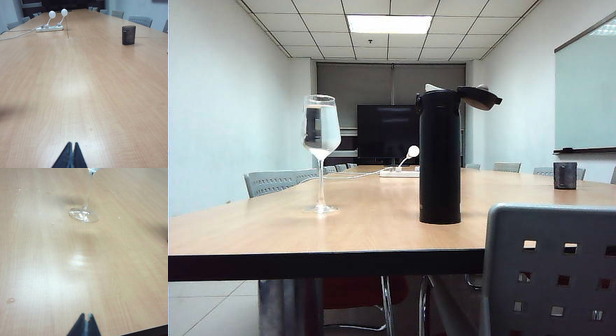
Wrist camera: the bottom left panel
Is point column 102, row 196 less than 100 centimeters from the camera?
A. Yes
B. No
A
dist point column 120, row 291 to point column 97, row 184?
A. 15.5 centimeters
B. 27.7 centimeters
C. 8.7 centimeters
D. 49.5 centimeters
D
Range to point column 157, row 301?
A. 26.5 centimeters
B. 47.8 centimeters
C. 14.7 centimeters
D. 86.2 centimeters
A
